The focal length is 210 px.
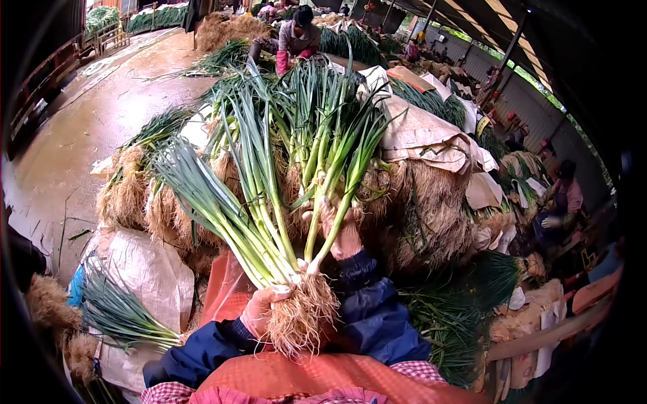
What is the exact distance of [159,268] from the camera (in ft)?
2.000

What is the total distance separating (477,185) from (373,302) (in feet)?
5.153

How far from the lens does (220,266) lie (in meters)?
0.452

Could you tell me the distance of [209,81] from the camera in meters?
1.569

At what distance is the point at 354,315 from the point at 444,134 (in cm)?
52.8

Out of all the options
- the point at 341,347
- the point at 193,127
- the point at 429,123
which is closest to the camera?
the point at 341,347

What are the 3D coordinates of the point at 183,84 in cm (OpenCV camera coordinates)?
(-128.6, -101.4, 147.0)

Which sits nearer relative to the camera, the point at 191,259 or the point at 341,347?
the point at 341,347

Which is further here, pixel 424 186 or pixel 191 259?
pixel 191 259

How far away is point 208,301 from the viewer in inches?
16.26

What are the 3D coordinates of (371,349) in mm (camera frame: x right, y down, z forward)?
(95, 285, 280)

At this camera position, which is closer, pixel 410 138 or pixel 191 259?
pixel 410 138

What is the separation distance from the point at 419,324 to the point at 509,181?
2575 millimetres

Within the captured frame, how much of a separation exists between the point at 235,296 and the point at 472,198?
1689 millimetres

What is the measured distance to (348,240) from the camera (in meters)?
0.325

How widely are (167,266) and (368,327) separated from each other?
0.795 metres

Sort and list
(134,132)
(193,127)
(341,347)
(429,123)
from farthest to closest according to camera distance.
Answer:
(134,132)
(193,127)
(429,123)
(341,347)

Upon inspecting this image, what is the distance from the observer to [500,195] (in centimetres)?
143.8

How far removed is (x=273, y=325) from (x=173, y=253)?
26.03 inches

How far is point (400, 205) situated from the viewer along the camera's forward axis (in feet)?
1.746

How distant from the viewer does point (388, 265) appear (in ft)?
2.042

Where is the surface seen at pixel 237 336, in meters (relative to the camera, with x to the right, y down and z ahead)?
(-0.124, 0.224, 0.240)

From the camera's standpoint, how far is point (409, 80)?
1580 mm
